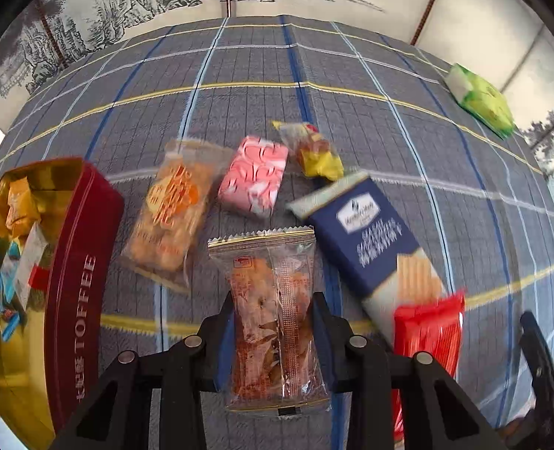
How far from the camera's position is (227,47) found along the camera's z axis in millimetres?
236

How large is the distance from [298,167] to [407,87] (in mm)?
232

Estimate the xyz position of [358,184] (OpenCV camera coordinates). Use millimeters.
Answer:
(53, -27, 140)

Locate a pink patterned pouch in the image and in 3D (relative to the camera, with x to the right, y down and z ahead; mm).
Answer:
(253, 175), at (-13, -28, 127)

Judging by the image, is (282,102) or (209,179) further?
(282,102)

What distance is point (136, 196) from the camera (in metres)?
0.145

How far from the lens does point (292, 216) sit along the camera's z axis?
0.480ft

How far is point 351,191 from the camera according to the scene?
0.451 feet

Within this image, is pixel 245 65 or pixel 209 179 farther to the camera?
pixel 245 65

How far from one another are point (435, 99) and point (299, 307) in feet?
1.108

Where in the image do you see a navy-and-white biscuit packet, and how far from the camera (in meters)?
[366, 240], 0.127 meters

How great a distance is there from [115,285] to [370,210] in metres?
0.173

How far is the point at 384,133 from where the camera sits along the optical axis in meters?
0.186

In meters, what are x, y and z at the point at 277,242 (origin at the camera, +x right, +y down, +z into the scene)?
(0.000, 0.009, 0.120)

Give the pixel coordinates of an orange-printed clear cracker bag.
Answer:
[170,211]

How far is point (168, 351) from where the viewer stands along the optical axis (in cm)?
6.7

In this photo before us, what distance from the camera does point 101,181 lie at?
0.364ft

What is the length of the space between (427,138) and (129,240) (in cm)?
27.8

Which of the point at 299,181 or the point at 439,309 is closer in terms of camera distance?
the point at 439,309

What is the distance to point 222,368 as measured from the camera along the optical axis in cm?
6.9

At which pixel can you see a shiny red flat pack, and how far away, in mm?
(427, 336), 95 mm

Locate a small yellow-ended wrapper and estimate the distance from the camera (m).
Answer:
(313, 151), 0.140 m

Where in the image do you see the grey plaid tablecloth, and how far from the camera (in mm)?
[315, 99], 194 mm
